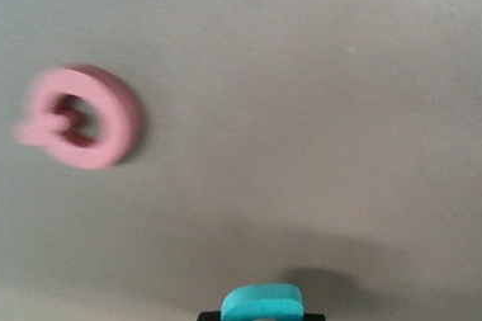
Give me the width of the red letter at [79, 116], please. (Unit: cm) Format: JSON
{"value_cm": 3.4}

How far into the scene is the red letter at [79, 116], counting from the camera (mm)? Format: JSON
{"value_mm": 156}

